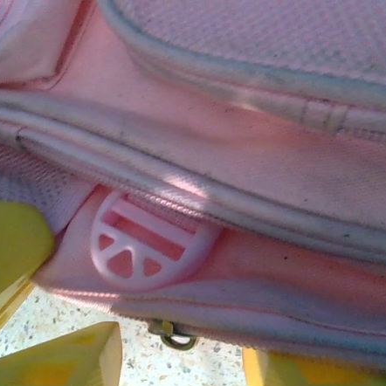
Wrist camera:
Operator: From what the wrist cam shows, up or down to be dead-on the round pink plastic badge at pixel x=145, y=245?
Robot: up
